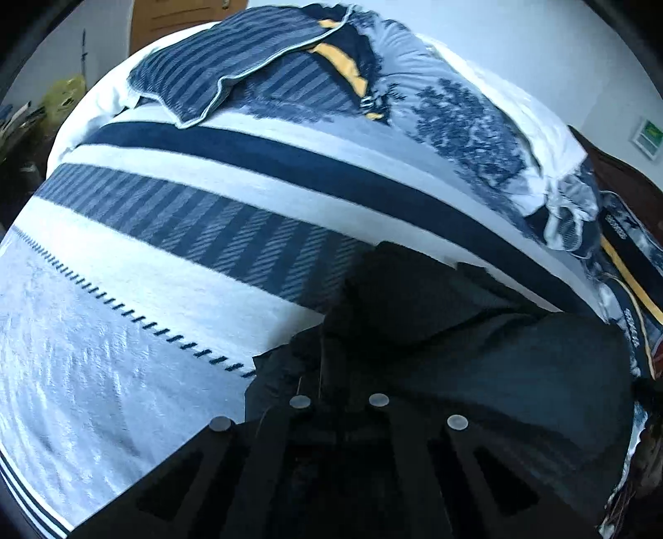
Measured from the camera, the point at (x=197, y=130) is 34.2 centimetres away.
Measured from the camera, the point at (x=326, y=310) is 22.7 centimetres away.
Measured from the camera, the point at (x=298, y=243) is 25.9 centimetres away.
